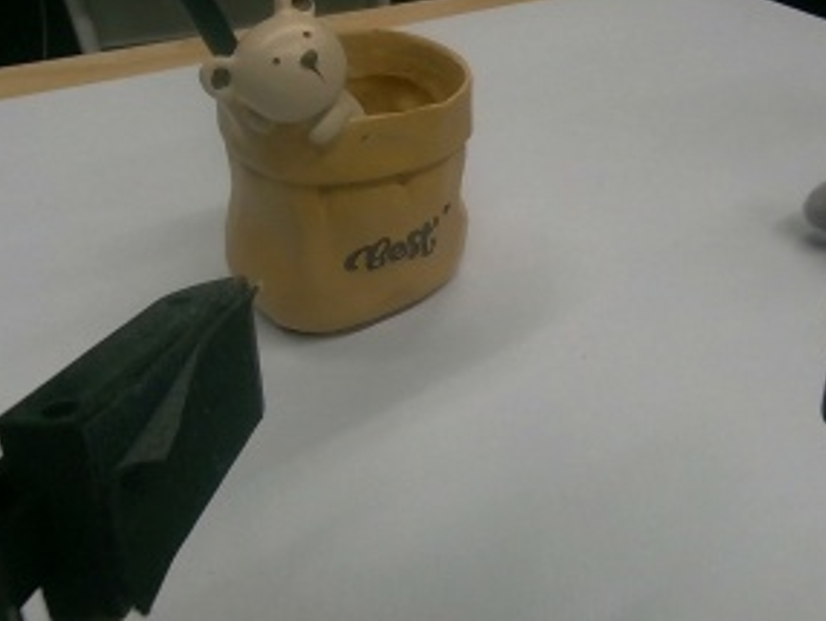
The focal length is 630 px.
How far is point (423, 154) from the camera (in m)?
0.187
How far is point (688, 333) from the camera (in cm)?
22.7
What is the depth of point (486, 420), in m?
0.191
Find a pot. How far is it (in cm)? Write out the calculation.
Location: (348, 194)
Endpoints: (229, 160), (463, 160)
Size in the image = 463 - 229 = 234 px
Real size ~ 7.1 cm
Depth = focal length * real size / size in the image = 630 * 7.1 / 234 = 19.1 cm
